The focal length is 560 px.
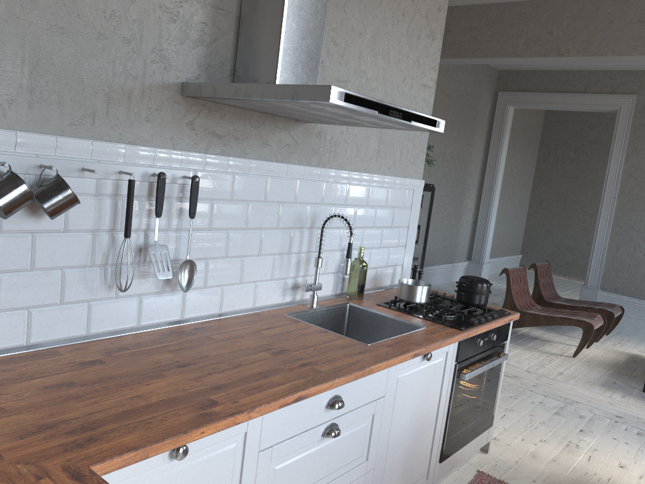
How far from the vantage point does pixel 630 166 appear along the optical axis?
7.53 m

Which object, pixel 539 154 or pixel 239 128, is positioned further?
pixel 539 154

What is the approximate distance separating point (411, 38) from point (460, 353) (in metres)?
1.77

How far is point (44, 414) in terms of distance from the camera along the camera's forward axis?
135 centimetres

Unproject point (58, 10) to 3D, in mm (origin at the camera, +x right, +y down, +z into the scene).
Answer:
(-863, -695, 1674)

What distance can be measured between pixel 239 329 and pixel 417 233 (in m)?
4.36

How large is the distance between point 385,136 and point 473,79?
5.45m

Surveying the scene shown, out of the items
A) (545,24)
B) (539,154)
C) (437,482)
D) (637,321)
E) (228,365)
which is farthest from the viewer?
(539,154)

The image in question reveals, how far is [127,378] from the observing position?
1.61m

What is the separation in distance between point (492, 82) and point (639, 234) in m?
3.07

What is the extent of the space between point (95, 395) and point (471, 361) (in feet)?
5.93

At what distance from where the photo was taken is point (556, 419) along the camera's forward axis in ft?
12.7

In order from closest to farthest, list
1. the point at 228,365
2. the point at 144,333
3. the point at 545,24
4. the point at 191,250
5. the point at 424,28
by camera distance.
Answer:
the point at 228,365, the point at 144,333, the point at 191,250, the point at 424,28, the point at 545,24

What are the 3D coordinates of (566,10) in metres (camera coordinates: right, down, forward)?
(2.00, -2.10, 5.06)

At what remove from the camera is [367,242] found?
311cm

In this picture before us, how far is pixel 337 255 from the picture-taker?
115 inches

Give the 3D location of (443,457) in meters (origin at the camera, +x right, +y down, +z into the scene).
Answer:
(0.46, 1.04, 2.69)

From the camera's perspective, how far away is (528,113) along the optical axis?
9909 millimetres

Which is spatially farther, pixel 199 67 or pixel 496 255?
pixel 496 255

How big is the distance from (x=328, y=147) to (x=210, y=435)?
165cm

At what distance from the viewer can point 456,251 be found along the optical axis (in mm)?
8651

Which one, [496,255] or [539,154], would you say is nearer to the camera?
[496,255]

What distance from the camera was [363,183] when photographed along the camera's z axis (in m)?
2.98
